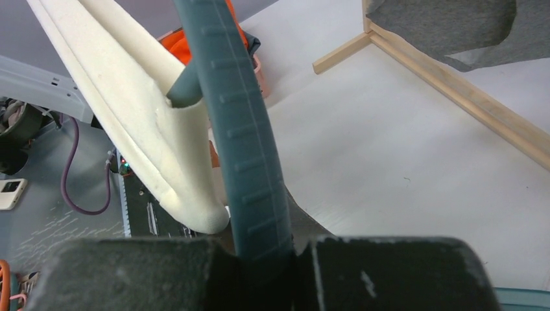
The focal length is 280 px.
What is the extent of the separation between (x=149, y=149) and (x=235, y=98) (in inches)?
2.28

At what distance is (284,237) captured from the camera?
68 millimetres

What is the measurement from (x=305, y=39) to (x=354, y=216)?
429 mm

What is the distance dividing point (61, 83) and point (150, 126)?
0.507 m

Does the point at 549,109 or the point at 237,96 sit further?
the point at 549,109

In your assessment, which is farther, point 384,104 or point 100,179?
point 100,179

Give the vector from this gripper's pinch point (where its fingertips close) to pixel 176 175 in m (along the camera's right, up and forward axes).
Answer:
(-0.034, 0.010, -0.046)

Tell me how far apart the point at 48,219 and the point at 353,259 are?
30.70 inches

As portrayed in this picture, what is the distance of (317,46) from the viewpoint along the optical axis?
62.4 centimetres

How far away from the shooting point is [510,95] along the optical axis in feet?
1.429

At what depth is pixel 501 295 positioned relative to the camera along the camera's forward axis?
0.259 m

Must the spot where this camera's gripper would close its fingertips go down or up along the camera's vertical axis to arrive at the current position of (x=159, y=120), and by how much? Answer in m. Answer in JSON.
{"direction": "up", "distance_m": 0.030}

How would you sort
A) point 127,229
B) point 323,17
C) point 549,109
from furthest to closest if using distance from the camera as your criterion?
point 323,17 → point 127,229 → point 549,109

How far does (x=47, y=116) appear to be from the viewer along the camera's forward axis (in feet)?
2.612

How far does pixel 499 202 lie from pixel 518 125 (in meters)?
0.110

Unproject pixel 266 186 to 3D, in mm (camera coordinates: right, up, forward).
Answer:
(-2, -7, 67)

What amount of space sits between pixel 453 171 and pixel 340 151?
0.169 meters

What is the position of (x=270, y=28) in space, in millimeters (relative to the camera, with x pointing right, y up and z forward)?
(-7, 324, 708)

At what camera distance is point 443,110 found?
1.507 ft

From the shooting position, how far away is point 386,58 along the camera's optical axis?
0.549 meters

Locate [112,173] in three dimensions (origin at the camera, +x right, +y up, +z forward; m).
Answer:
(-0.360, -0.037, 0.624)

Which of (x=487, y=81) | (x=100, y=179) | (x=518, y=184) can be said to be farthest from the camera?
(x=100, y=179)

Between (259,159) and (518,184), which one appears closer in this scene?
(259,159)

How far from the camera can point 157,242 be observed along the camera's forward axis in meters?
0.034

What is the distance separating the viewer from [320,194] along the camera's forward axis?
0.456 m

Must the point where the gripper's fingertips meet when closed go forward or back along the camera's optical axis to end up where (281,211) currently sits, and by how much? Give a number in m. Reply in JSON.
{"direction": "back", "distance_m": 0.081}

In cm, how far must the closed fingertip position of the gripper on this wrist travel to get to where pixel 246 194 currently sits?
8.4
